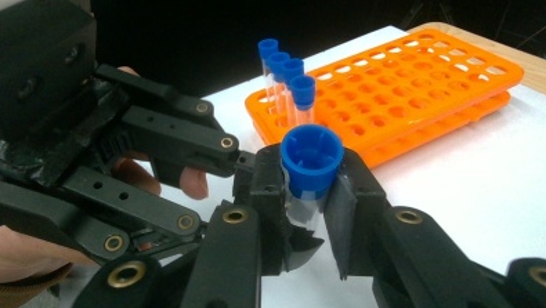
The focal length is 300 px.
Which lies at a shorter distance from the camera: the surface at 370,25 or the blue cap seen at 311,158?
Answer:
the blue cap seen at 311,158
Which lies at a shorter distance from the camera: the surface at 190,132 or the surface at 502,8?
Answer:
the surface at 190,132
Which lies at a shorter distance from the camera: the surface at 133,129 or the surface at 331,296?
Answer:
the surface at 133,129
